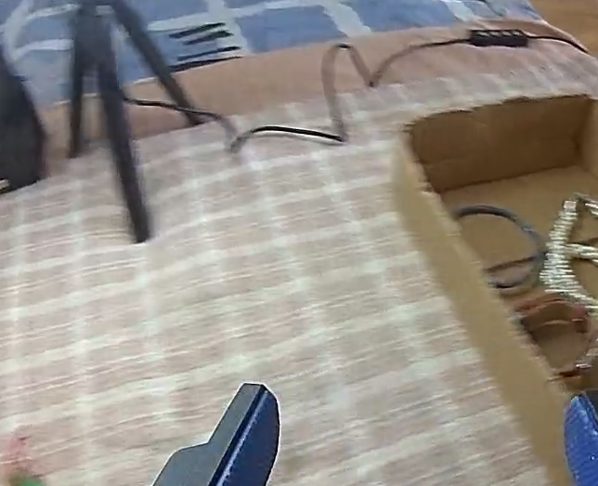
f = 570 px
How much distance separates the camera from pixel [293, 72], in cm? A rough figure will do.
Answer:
About 53 cm
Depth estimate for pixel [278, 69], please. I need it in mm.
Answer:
About 532 mm
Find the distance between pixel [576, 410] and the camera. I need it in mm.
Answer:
About 101 mm
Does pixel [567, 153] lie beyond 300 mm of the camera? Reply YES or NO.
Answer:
YES
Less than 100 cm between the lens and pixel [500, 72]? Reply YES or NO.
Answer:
YES
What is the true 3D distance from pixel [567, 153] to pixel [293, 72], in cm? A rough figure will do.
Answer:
About 26 cm
